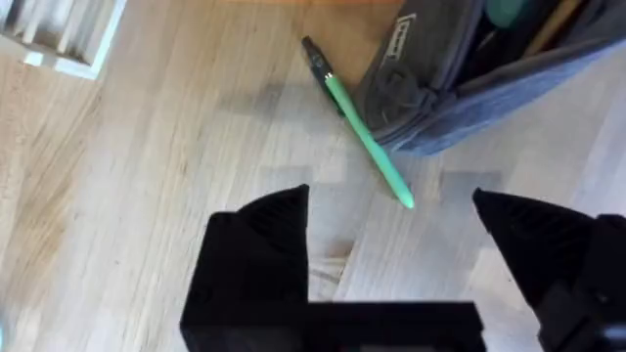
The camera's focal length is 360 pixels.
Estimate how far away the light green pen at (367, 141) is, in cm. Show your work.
Real size ≈ 15.0 cm
Edges: (302, 40), (410, 207)
Size in pixels = √((410 - 302)² + (207 - 40)²) = 199 px
Distance from the camera = focal length · real size / size in pixels = 360 · 15.0 / 199 = 27.1 cm
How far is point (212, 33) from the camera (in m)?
0.274
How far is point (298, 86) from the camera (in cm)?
27.2
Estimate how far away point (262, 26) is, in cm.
27.1
